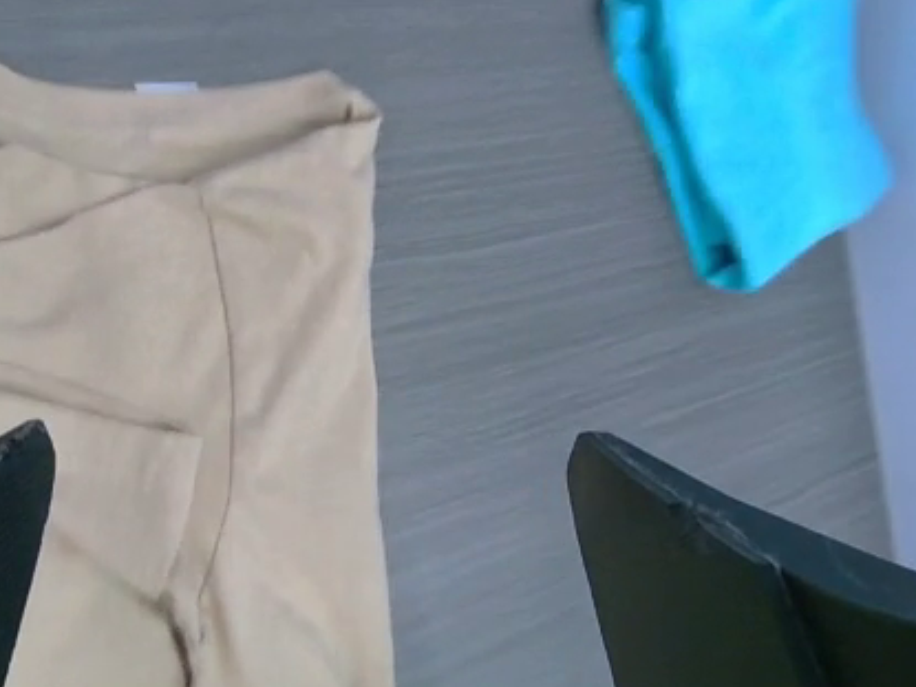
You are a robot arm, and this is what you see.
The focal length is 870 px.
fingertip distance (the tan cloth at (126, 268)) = 25 centimetres.
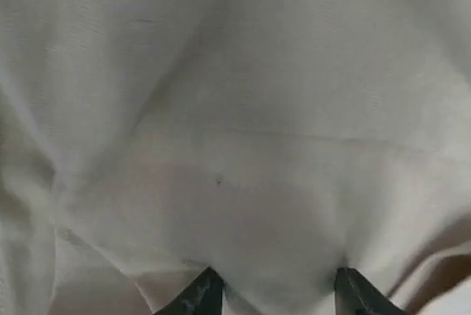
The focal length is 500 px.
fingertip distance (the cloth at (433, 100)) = 7 centimetres.
